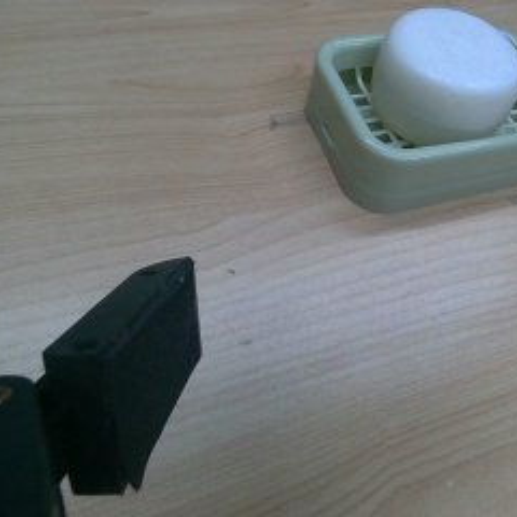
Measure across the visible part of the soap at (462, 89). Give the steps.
True size ≈ 6.2 cm
Opposite edges: (383, 45), (507, 114)
Size in the image = sqrt((507 - 383)^2 + (114 - 45)^2) = 142 px
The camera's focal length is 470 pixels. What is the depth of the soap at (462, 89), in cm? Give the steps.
Distance = focal length * true size / size in the image = 470 * 6.2 / 142 = 20.5 cm
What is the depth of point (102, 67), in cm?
23.4
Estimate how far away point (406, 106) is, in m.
0.201
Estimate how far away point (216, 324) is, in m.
0.173
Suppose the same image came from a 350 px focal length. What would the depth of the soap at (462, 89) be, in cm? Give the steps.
Distance = focal length * true size / size in the image = 350 * 6.2 / 142 = 15.3 cm
